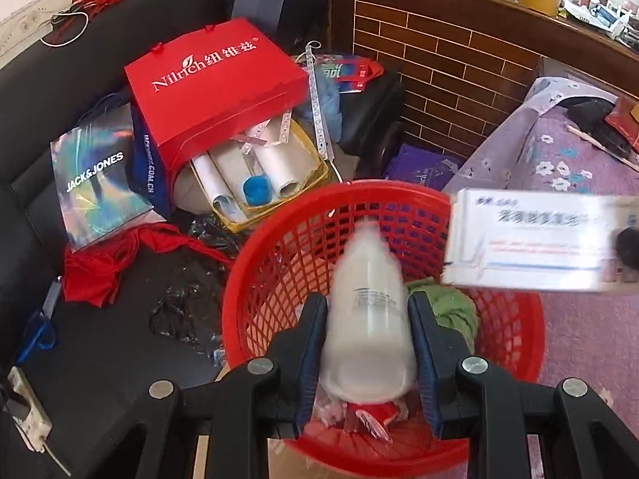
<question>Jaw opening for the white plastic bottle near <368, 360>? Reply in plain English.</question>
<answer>About 1.0 inches.</answer>
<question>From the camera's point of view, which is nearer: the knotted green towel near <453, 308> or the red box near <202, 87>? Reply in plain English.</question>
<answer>It looks like the knotted green towel is nearer.</answer>
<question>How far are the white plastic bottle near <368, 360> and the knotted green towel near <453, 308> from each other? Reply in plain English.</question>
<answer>About 6.8 inches apart.</answer>
